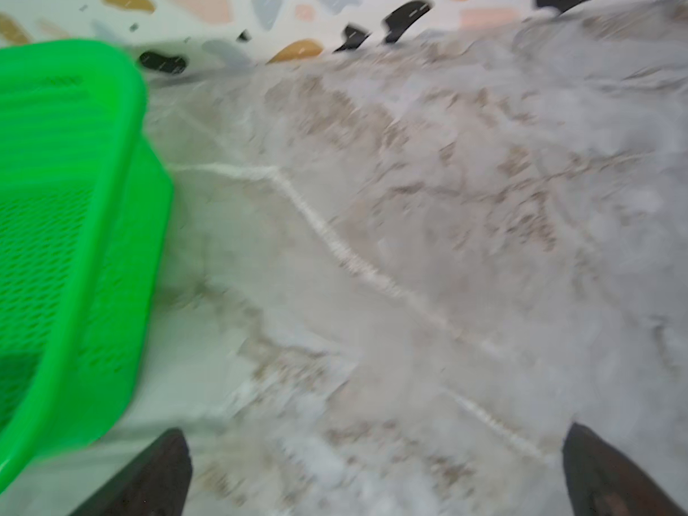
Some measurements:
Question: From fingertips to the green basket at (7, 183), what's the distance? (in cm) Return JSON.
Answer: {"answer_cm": 41.1}

